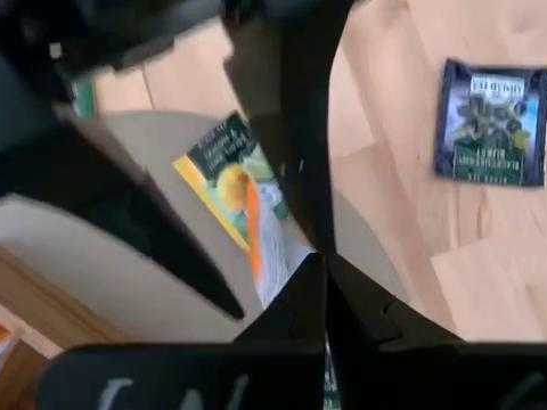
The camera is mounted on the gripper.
From the lens, the spot at column 516, row 277 is about 21.5 cm away.
Of the pair the spot at column 72, row 324 and the spot at column 173, row 34, the one farther out is the spot at column 72, row 324.
The camera is separated from the spot at column 59, row 115 by 7.6 cm.
The spot at column 13, row 87 sits 7.3 cm from the camera.
In the real scene, the spot at column 72, row 324 and the spot at column 516, row 277 are separated by 26.8 cm, point to point.
The distance between the lens and the spot at column 490, row 78 is 22.0 cm.
The camera is separated from the spot at column 514, row 277 by 21.5 cm.
